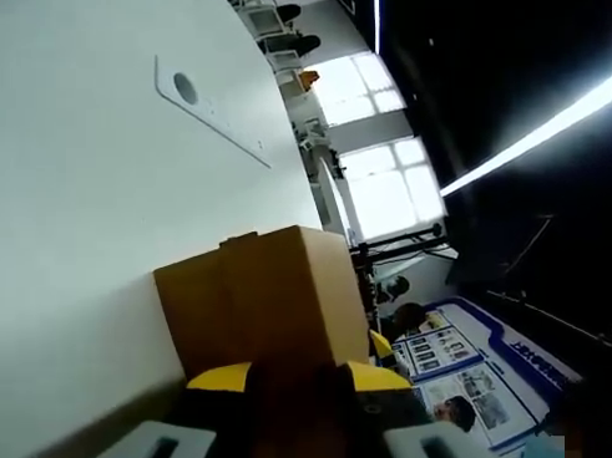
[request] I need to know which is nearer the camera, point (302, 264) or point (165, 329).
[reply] point (302, 264)
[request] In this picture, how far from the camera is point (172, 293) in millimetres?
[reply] 122 mm
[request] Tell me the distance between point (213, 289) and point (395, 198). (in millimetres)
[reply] 5044 mm
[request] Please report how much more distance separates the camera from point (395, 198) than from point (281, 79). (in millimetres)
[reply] 686 mm
